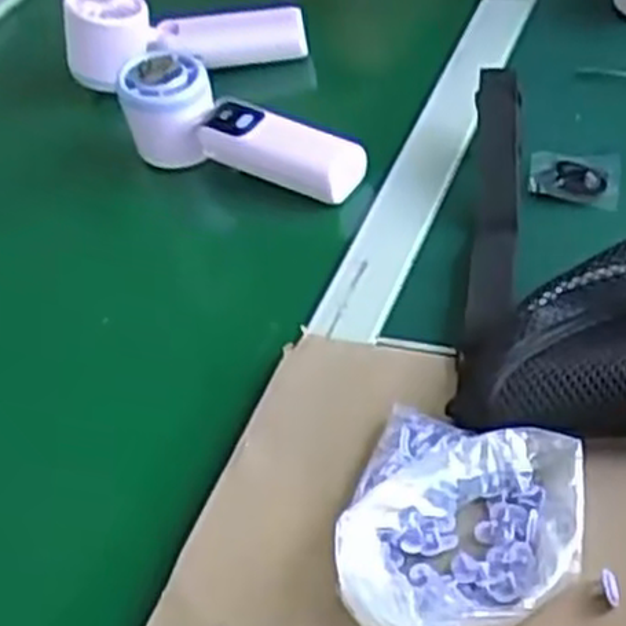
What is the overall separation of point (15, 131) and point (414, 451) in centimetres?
46.4

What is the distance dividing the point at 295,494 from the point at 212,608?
0.220ft

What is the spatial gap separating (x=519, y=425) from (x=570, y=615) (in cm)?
8.9

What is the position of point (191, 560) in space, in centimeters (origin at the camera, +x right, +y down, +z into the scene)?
(-5.1, 10.8, 42.4)

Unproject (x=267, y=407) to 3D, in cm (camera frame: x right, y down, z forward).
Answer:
(-2.1, 4.8, 48.6)

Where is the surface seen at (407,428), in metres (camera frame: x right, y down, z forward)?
(0.044, 0.053, 0.440)

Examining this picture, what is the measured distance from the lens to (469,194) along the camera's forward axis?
1.951 ft

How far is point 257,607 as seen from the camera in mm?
410

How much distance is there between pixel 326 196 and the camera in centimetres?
62.0

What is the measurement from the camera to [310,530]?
1.433 ft

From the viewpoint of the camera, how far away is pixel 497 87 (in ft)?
1.950

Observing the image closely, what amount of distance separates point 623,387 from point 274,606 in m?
0.179

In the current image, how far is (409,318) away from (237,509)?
148mm

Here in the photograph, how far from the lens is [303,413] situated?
0.483 meters

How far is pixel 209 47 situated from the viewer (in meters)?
0.753

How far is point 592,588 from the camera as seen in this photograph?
14.71 inches

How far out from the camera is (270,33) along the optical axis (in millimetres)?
750

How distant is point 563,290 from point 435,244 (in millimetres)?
148

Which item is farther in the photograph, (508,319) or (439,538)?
(508,319)
